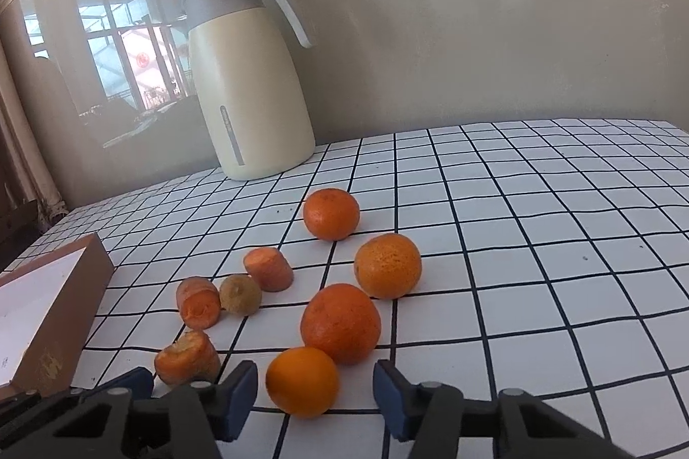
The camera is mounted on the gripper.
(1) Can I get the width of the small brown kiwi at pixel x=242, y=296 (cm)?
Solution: 2.6 cm
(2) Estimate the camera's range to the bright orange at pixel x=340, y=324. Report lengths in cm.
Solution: 16.8 cm
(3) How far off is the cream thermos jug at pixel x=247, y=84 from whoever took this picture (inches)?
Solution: 15.6 in
